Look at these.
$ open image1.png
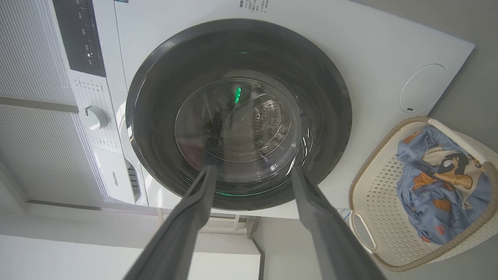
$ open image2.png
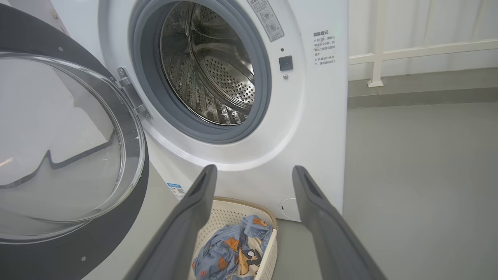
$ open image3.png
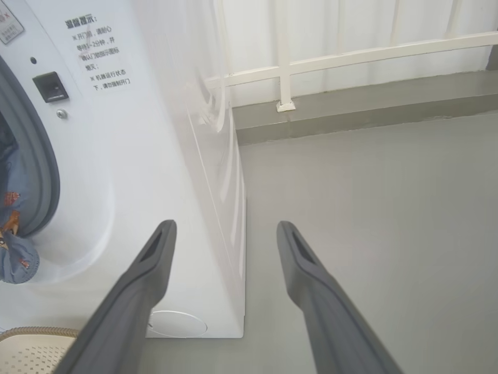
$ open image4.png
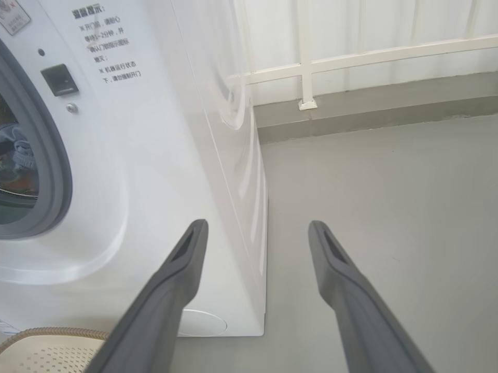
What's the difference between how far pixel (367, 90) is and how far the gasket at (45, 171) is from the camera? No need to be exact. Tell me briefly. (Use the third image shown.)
My estimate is 85 cm.
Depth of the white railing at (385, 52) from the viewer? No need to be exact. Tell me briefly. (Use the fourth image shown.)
Roughly 85 cm from the viewpoint.
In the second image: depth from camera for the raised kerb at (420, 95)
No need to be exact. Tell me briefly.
It's 90 cm away.
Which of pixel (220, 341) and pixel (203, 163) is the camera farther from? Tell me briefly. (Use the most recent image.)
Pixel (220, 341) is more distant.
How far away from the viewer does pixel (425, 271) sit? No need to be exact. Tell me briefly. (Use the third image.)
Roughly 51 cm from the viewpoint.
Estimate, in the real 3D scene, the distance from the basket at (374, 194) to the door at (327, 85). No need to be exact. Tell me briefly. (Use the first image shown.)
Approximately 34 cm.
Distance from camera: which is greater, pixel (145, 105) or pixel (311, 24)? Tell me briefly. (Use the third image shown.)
Probably pixel (311, 24).
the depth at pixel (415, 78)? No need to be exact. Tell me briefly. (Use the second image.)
Depth: 97 cm.
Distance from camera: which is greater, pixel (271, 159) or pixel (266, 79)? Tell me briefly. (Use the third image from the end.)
Pixel (271, 159) sits farther back.
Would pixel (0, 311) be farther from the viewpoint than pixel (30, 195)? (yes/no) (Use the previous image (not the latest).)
Yes.
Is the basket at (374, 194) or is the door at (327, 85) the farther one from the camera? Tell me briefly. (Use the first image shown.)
The basket lies farther out.
